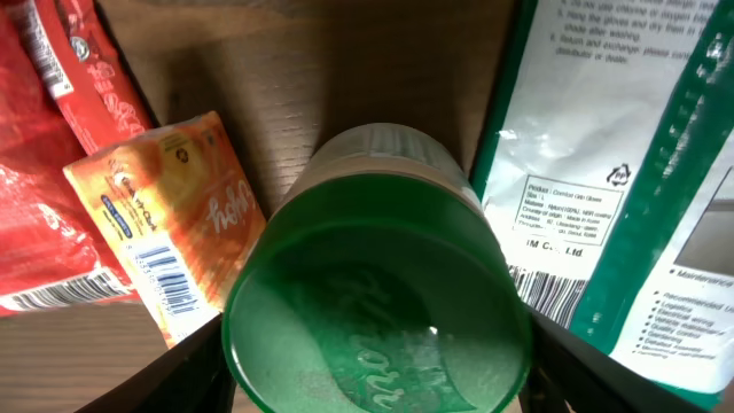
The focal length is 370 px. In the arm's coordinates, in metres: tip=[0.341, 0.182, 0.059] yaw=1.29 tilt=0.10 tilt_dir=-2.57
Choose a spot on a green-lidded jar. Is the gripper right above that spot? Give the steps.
Green-lidded jar: pixel (379, 321)
Going straight down, the gripper lands at: (362, 341)
Error right in the picture ≈ 0.005 m
Error up in the picture ≈ 0.018 m
Picture right, in the arm's axes = (cos(yaw), sin(yaw)) = (cos(1.29), sin(1.29)) = (0.277, 0.961)
Picture up, in the arm's axes = (-sin(yaw), cos(yaw)) = (-0.961, 0.277)
Move = error right × picture right + error up × picture up = 0.005 × (0.277, 0.961) + 0.018 × (-0.961, 0.277) = (-0.016, 0.010) m
New position = tip + move = (0.341, 0.182) + (-0.016, 0.010) = (0.325, 0.192) m
Distance to move = √((-0.016)² + 0.010²) = 0.019 m
Lined up (within 0.02 m)? 0.019 < 0.02, so yes
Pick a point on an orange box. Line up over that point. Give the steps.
Orange box: pixel (162, 187)
Going straight down, the gripper lands at: (362, 341)
Error right in the picture ≈ -0.060 m
Error up in the picture ≈ 0.033 m
Picture right, in the arm's axes = (cos(yaw), sin(yaw)) = (cos(1.29), sin(1.29)) = (0.277, 0.961)
Picture up, in the arm's axes = (-sin(yaw), cos(yaw)) = (-0.961, 0.277)
Move = error right × picture right + error up × picture up = -0.060 × (0.277, 0.961) + 0.033 × (-0.961, 0.277) = (-0.048, -0.049) m
New position = tip + move = (0.341, 0.182) + (-0.048, -0.049) = (0.293, 0.133) m
Distance to move = √((-0.048)² + (-0.049)²) = 0.069 m
Lined up before moving (within 0.02 m)? 0.069 ≥ 0.02, so no
